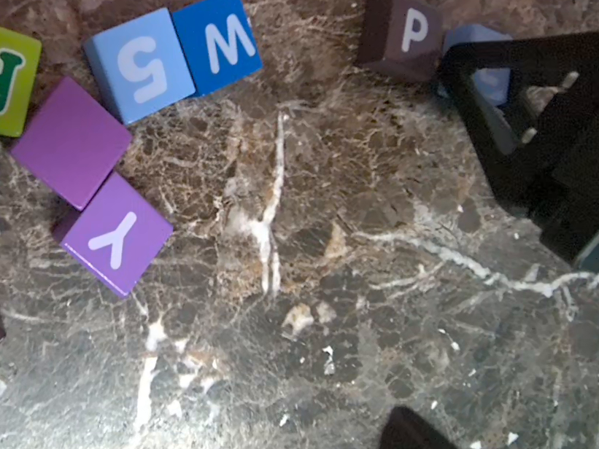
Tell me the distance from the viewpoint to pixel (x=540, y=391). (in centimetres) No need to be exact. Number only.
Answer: 34
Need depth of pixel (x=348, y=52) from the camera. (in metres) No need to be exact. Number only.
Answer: 0.23
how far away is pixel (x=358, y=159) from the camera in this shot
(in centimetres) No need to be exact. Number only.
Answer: 24
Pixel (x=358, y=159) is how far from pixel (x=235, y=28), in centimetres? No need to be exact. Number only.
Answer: 9
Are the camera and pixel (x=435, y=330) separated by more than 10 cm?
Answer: Yes
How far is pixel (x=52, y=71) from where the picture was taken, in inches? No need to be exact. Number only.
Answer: 6
